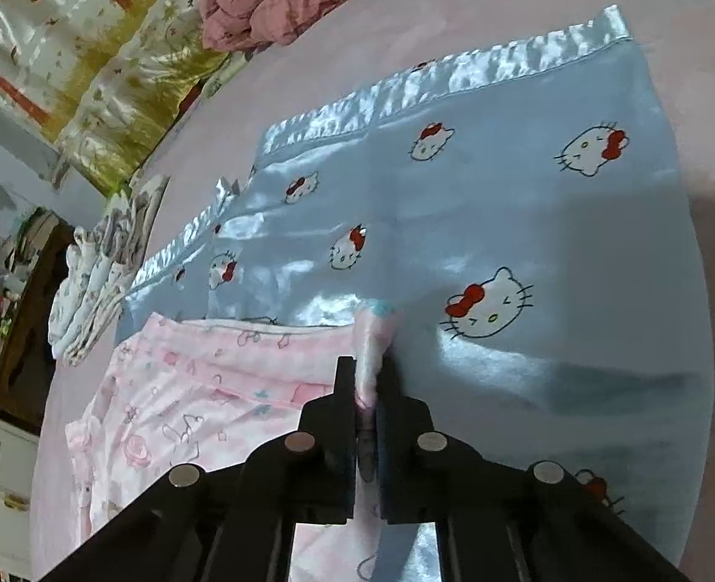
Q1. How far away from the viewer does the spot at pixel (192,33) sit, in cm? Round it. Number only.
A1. 80

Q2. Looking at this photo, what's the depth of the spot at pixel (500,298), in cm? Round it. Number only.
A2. 12

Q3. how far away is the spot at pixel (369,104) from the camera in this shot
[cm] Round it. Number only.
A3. 23

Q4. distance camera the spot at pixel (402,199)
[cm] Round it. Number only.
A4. 17

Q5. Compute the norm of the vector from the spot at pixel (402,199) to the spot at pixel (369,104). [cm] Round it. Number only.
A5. 11

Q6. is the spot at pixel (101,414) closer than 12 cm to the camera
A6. no

